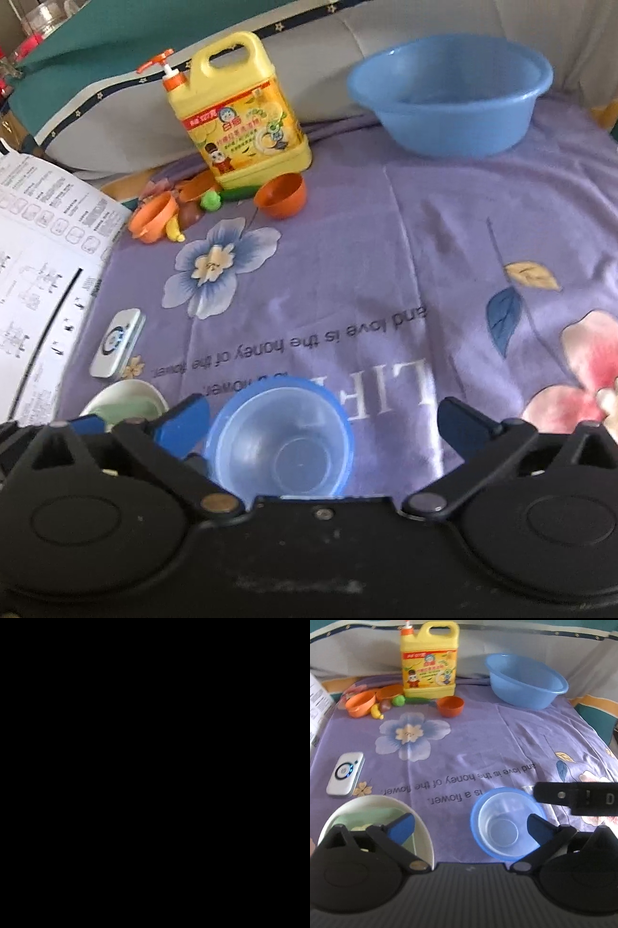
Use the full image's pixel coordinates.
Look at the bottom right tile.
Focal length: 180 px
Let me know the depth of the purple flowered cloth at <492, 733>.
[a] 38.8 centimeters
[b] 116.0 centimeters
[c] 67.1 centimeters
a
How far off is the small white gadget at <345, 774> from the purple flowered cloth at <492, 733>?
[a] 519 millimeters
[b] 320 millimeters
b
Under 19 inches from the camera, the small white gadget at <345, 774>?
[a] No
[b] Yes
b
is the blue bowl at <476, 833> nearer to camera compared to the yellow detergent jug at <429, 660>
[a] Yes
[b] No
a
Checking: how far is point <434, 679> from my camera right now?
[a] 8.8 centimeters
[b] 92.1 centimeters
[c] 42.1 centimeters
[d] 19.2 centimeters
c
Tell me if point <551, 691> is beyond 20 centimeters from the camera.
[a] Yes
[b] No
a
